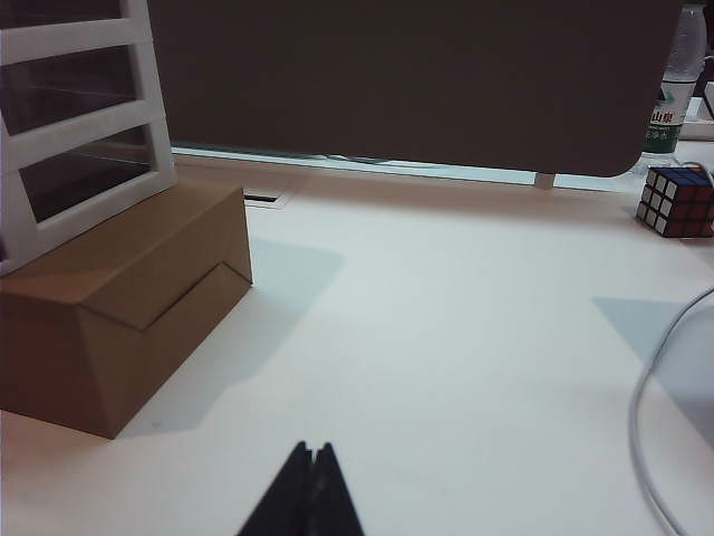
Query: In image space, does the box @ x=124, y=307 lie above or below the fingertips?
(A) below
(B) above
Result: (B) above
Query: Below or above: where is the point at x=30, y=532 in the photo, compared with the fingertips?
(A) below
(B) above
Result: (A) below
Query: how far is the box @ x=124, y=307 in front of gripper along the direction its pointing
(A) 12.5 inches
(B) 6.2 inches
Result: (B) 6.2 inches
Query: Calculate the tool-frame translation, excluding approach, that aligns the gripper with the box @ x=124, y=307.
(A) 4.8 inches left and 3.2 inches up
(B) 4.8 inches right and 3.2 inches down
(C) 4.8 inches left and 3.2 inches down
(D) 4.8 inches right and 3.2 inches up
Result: (C) 4.8 inches left and 3.2 inches down
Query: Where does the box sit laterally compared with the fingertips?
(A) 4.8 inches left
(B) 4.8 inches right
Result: (A) 4.8 inches left
